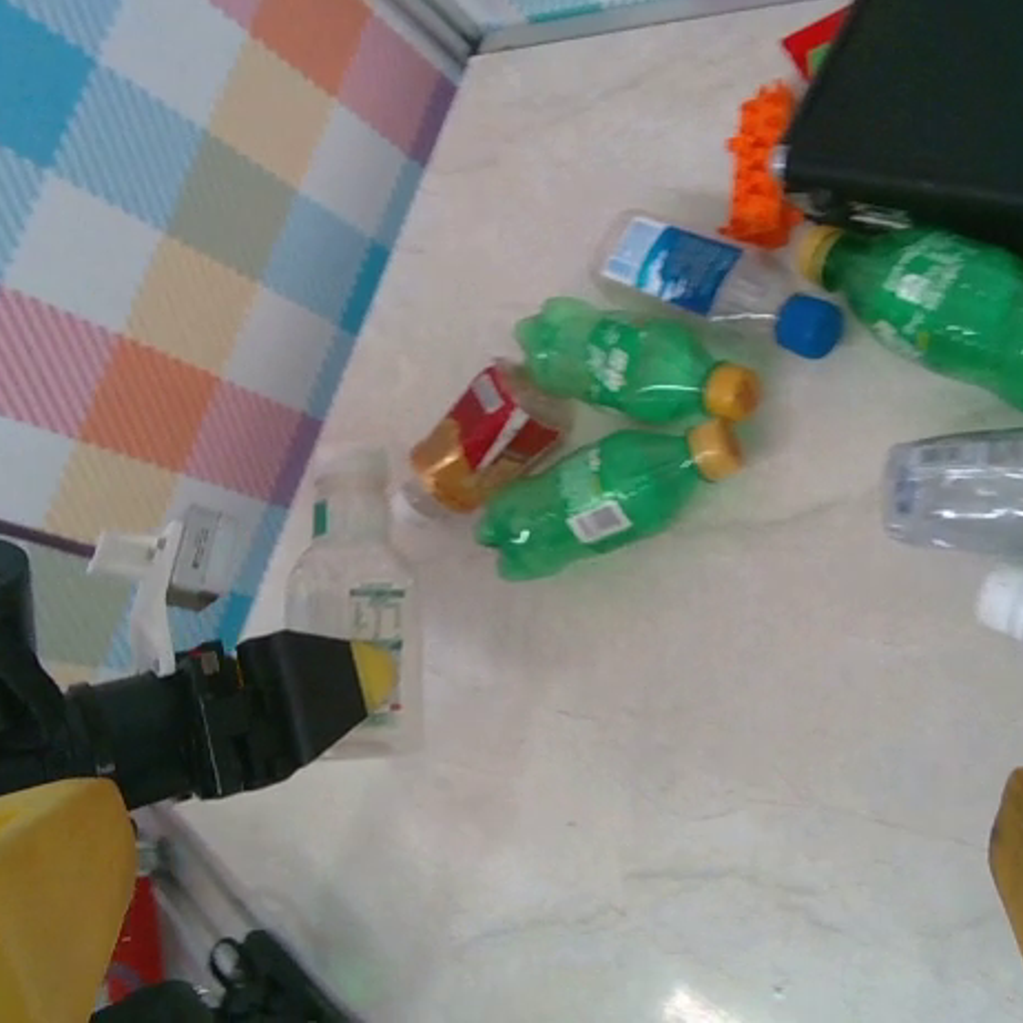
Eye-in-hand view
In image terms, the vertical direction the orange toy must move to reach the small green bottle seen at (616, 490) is down.
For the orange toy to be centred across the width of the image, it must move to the left.
